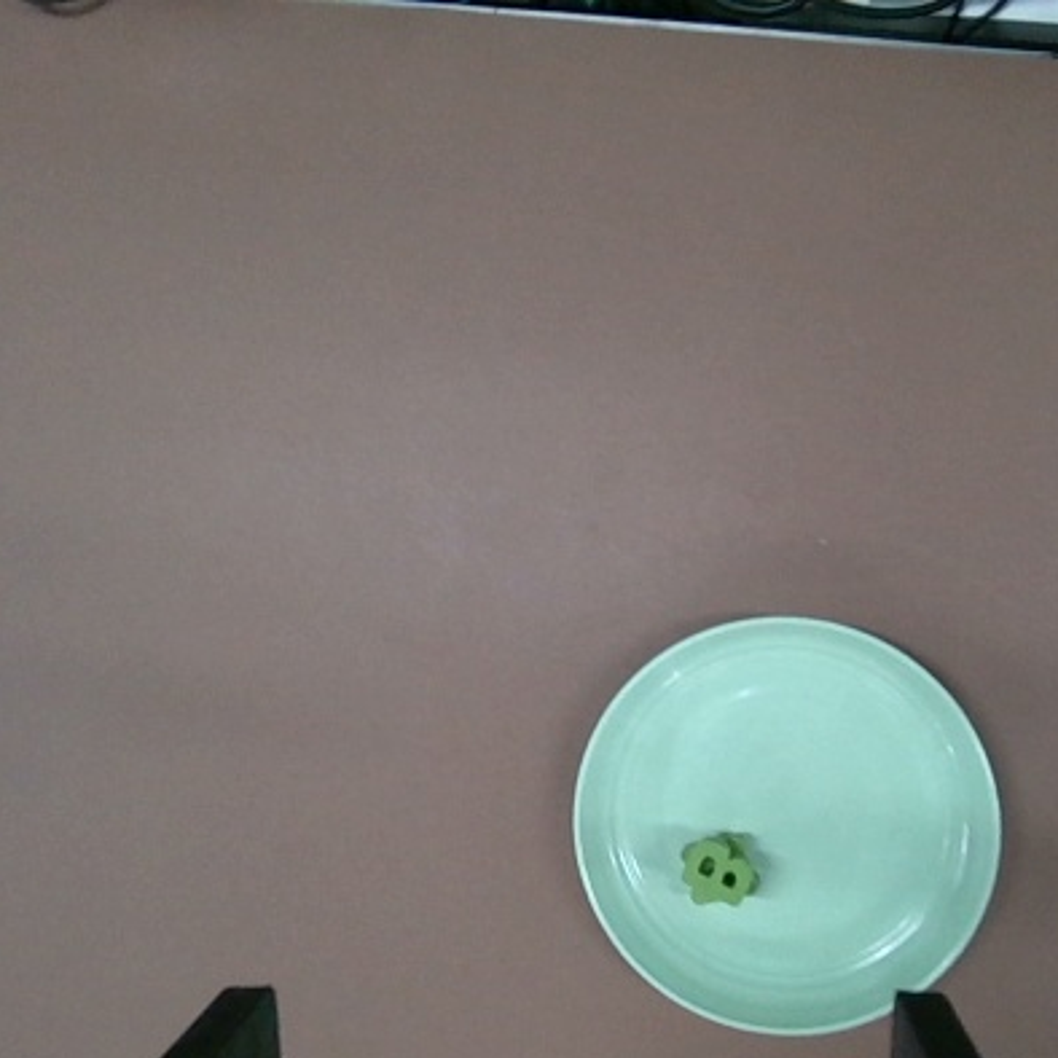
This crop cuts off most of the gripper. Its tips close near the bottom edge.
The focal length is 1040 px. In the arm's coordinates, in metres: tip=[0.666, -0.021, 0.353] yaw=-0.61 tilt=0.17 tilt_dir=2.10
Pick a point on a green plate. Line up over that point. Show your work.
Green plate: pixel (793, 737)
Spot straight below the gripper: (741, 767)
Gap right in the picture ≈ 0.025 m
Gap up in the picture ≈ 0.014 m
Picture right, in the arm's axes = (cos(yaw), sin(yaw)) = (cos(-0.61), sin(-0.61)) = (0.820, -0.573)
Picture up, in the arm's axes = (-sin(yaw), cos(yaw)) = (0.573, 0.820)
Move = gap right × picture right + gap up × picture up = 0.025 × (0.820, -0.573) + 0.014 × (0.573, 0.820) = (0.029, -0.003) m
New position = tip + move = (0.666, -0.021) + (0.029, -0.003) = (0.695, -0.024) m
Length of the move = √(0.029² + (-0.003)²) = 0.029 m
Lined up already (within 0.02 m)? 0.029 ≥ 0.02, so no
